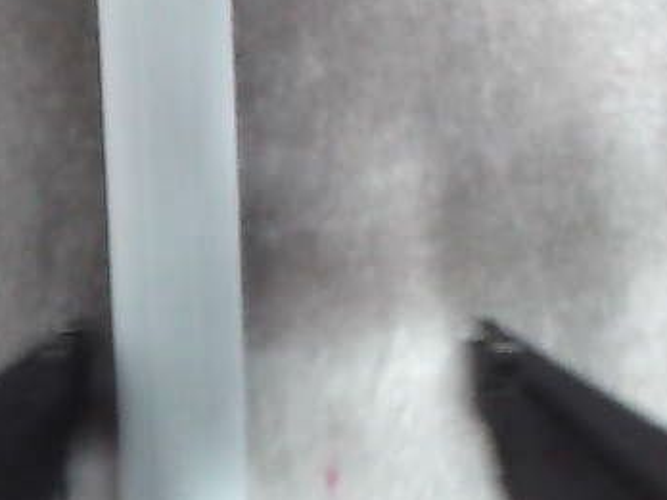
1. Is the separation between the spot at pixel (556, 94) and the camera under 200 mm?
a) Yes b) No
a)
2. how far away is the spot at pixel (299, 409) from the grey handle at (165, 196)
a) 90 mm b) 43 mm c) 10 mm d) 21 mm
b)
3. Compute the depth of the spot at pixel (234, 125) in camera coordinates.
a) 256 mm b) 138 mm c) 74 mm
b)
4. What distance separates the grey handle at (165, 196) from the camera?
a) 77 mm b) 49 mm c) 189 mm d) 120 mm
d)
5. Please verify whether the lens is less than 78 mm from the spot at pixel (595, 64).
a) Yes b) No
b)
6. Does the spot at pixel (510, 179) appear deeper in the image than the spot at pixel (110, 56)?
a) No b) Yes
b)
7. Has the spot at pixel (483, 58) got more than 74 mm of space between it and the camera?
a) No b) Yes
b)
